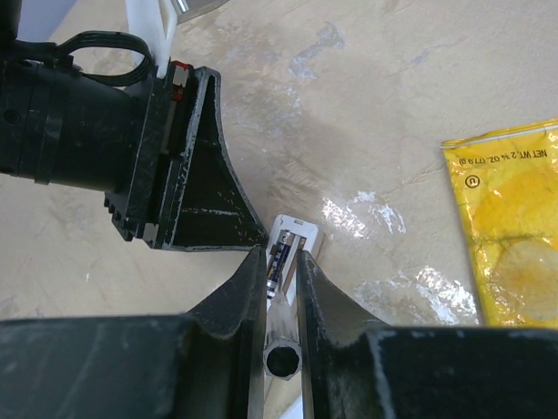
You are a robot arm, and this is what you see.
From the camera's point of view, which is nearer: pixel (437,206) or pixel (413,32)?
Pixel (437,206)
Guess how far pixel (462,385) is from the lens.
30 mm
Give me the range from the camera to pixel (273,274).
259 mm
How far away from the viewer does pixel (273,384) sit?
259 mm
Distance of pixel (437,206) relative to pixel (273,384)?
175 mm
